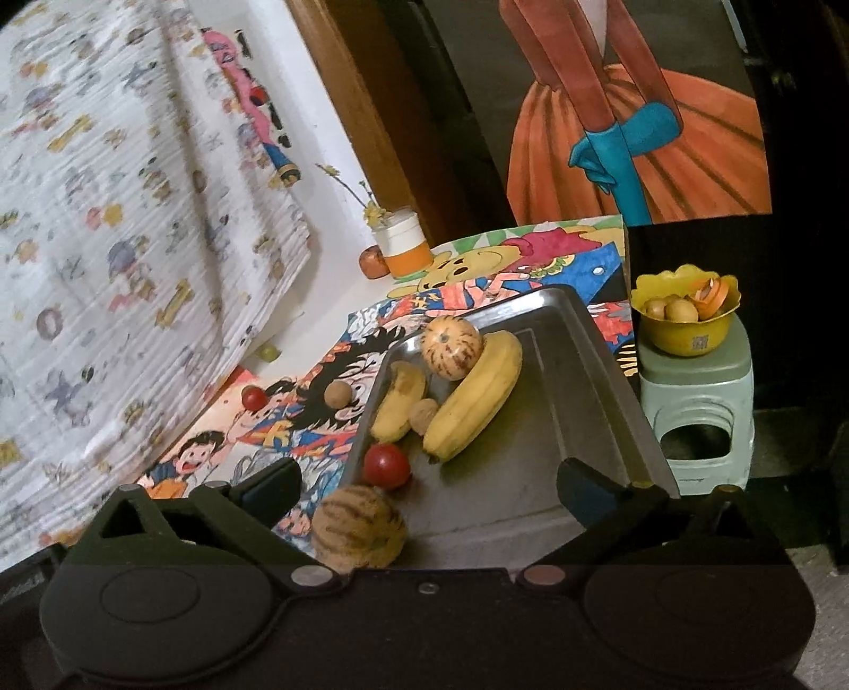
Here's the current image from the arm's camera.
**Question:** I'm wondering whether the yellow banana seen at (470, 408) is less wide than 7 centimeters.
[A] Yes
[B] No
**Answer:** [A]

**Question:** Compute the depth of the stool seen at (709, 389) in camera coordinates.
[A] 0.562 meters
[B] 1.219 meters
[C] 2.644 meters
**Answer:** [A]

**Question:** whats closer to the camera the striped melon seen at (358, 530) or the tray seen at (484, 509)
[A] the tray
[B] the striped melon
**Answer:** [B]

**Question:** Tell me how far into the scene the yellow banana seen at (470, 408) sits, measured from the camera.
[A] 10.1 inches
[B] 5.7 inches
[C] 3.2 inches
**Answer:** [A]

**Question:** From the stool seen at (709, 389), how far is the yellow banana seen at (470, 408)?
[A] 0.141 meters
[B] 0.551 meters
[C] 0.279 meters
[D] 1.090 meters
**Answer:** [B]

